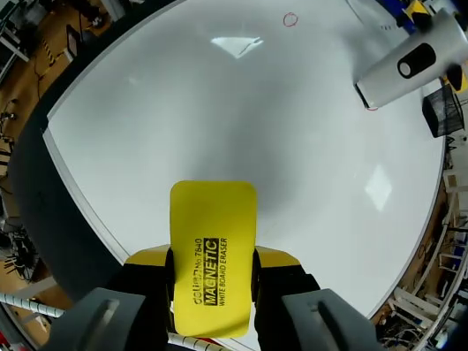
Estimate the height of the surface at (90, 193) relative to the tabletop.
It's 0.00 m up.
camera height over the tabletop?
It's 0.17 m up.
